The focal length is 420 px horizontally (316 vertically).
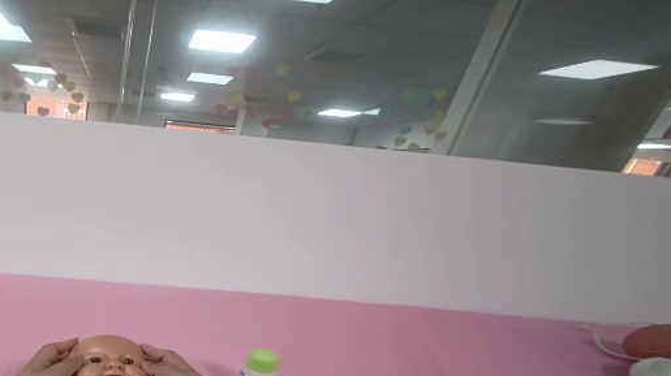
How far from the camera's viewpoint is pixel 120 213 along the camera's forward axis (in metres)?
1.14

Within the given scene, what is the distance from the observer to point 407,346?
902 millimetres

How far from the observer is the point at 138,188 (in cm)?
116.6

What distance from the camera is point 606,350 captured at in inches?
50.10
